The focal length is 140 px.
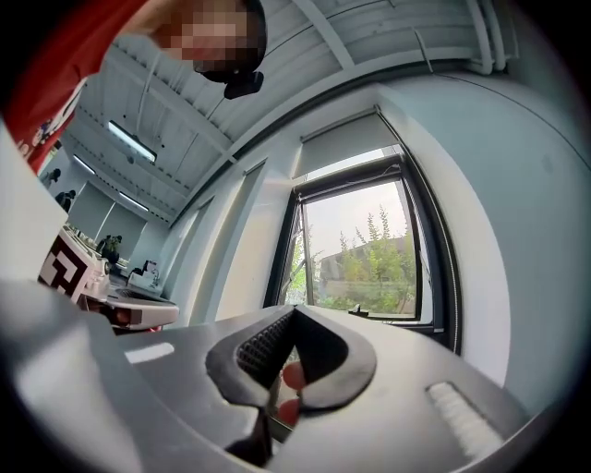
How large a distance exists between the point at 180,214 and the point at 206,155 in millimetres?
2647

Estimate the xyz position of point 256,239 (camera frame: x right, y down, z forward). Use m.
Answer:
(-0.179, 0.011, 0.652)

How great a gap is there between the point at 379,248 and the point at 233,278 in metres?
0.76

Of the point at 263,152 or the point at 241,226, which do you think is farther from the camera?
the point at 263,152

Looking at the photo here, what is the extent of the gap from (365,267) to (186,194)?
3.85 m

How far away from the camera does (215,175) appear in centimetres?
212.6

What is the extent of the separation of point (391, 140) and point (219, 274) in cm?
112.4

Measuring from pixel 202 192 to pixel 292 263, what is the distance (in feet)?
8.84

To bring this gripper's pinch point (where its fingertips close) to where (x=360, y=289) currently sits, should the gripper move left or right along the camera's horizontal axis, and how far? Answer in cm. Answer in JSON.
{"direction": "right", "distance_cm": 39.8}

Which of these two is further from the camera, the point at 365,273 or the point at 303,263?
the point at 303,263

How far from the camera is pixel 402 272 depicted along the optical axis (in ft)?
2.09

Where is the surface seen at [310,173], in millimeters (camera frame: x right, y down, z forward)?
(119, -457, 945)

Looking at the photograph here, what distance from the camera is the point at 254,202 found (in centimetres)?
66.5

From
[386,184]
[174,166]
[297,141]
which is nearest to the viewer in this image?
[386,184]

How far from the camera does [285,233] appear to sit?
814mm

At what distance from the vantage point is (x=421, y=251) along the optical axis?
1.777 feet

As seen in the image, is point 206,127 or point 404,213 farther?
point 206,127

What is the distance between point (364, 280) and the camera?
2.454 ft

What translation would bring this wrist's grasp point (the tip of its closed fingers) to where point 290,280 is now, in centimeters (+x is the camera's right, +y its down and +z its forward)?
(-1.5, 20.1, 70.1)

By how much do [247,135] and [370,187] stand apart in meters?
1.47

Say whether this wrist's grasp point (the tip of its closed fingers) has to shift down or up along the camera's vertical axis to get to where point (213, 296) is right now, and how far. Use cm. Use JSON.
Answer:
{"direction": "down", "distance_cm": 18.5}

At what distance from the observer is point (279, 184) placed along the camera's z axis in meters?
0.86

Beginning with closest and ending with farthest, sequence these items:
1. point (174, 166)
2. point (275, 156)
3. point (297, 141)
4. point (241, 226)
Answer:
point (241, 226), point (275, 156), point (297, 141), point (174, 166)

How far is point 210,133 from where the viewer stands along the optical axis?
1424mm

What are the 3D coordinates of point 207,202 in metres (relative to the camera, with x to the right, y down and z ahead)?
(-1.701, -0.679, 2.463)

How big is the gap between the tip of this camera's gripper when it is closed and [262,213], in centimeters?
64.3

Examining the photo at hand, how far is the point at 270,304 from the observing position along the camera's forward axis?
2.127 feet
